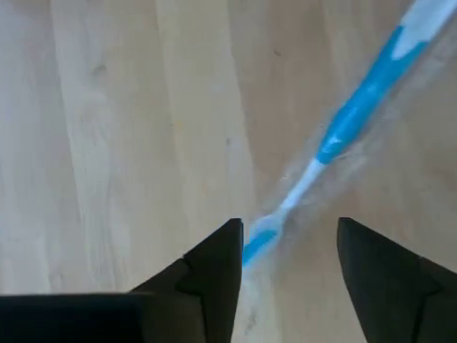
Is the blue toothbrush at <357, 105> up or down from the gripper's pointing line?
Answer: It's up in the gripper's frame.
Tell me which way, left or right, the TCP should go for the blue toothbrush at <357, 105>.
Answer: I'd say right.
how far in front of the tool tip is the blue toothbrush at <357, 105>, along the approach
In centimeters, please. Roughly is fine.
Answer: 3 centimeters forward.
